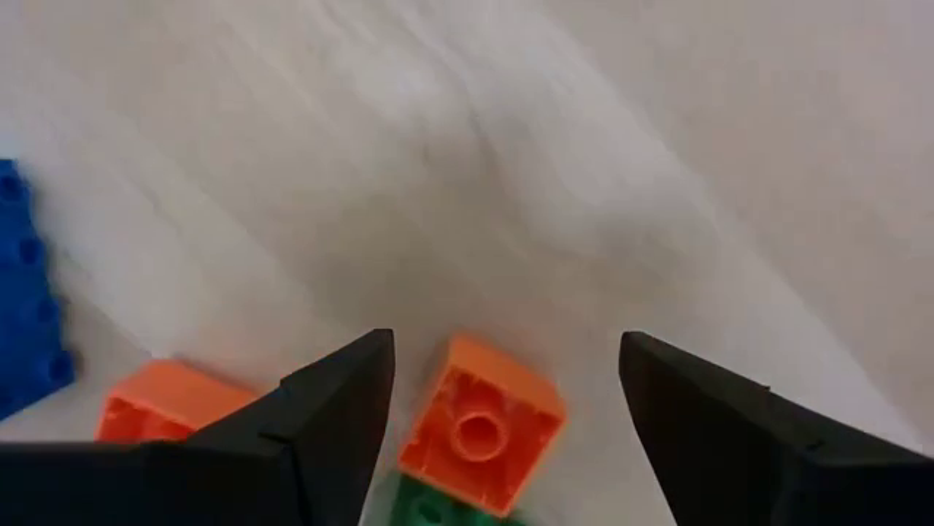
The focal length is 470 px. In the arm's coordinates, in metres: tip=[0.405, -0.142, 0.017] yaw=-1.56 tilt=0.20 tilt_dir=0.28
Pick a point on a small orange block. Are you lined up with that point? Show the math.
Small orange block: at (480, 425)
Where the gripper would land: (513, 320)
Gap right in the image ≈ -0.008 m
Gap up in the image ≈ -0.025 m
Image right, in the arm's axes = (cos(yaw), sin(yaw)) = (cos(-1.56), sin(-1.56)) = (0.011, -1.000)
Image up, in the arm's axes = (-sin(yaw), cos(yaw)) = (1.000, 0.011)
Move = gap right × image right + gap up × image up = -0.008 × (0.011, -1.000) + (-0.025) × (1.000, 0.011) = (-0.025, 0.008) m
Goal = tip + move = (0.405, -0.142) + (-0.025, 0.008) = (0.380, -0.134) m
Distance to move = √((-0.025)² + 0.008²) = 0.026 m
Lined up (within 0.02 m)? 0.026 ≥ 0.02, so no
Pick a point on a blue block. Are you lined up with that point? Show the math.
Blue block: at (26, 309)
Where the gripper would land: (513, 320)
Gap right in the image ≈ -0.125 m
Gap up in the image ≈ 0.005 m
Image right, in the arm's axes = (cos(yaw), sin(yaw)) = (cos(-1.56), sin(-1.56)) = (0.011, -1.000)
Image up, in the arm's axes = (-sin(yaw), cos(yaw)) = (1.000, 0.011)
Move = gap right × image right + gap up × image up = -0.125 × (0.011, -1.000) + 0.005 × (1.000, 0.011) = (0.004, 0.125) m
Goal = tip + move = (0.405, -0.142) + (0.004, 0.125) = (0.409, -0.017) m
Distance to move = √(0.004² + 0.125²) = 0.125 m
Lined up (within 0.02 m)? 0.125 ≥ 0.02, so no
